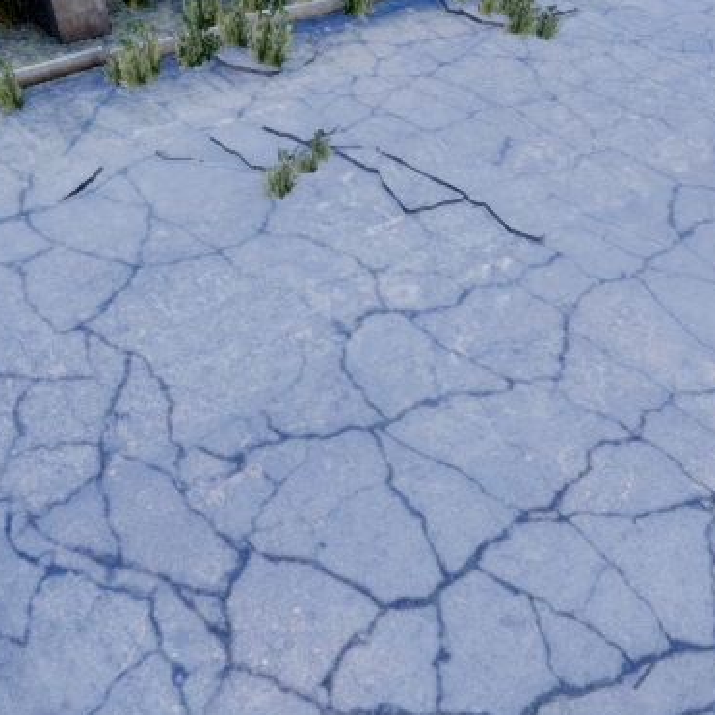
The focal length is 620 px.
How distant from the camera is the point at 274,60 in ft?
22.3

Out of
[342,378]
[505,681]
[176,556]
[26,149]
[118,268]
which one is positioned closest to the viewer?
[505,681]

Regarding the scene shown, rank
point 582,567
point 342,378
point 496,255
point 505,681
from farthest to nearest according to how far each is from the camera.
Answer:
point 496,255 → point 342,378 → point 582,567 → point 505,681

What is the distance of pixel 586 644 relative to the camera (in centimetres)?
287

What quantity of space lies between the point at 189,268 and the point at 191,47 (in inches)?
127

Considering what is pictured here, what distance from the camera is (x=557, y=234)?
524 centimetres

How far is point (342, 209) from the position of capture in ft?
17.1

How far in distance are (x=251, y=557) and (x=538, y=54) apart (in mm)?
6826

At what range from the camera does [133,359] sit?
385 centimetres

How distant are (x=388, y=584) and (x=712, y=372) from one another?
2.73 metres

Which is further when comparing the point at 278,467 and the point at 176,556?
the point at 278,467

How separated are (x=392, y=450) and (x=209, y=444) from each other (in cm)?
106

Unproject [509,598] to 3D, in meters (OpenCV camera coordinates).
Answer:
(0.76, 1.21, 2.99)

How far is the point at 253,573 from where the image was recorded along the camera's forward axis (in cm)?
293

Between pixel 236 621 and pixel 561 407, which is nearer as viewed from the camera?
pixel 236 621

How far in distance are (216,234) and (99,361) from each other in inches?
58.7

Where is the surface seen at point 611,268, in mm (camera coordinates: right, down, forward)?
(1908, -626, 4982)

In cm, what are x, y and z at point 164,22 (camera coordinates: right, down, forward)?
(-220, -370, 742)

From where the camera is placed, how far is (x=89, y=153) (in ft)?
17.8

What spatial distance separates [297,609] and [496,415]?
174 centimetres

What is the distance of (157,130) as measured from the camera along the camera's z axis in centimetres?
580

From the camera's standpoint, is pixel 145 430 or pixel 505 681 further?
pixel 145 430

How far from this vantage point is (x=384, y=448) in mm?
3566
